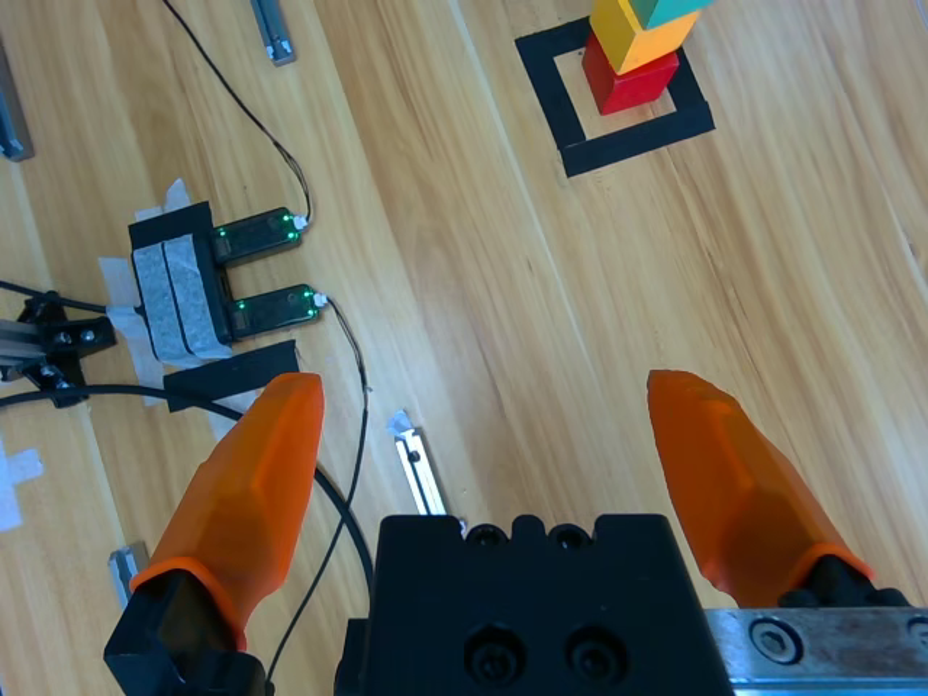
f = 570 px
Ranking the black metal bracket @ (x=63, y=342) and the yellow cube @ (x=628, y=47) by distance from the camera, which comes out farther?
black metal bracket
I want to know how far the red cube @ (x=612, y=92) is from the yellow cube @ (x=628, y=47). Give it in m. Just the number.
0.039
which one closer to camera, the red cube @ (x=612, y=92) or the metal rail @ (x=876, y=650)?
metal rail
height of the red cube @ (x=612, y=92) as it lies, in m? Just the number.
0.043
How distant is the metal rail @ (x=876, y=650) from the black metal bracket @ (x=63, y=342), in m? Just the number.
0.414
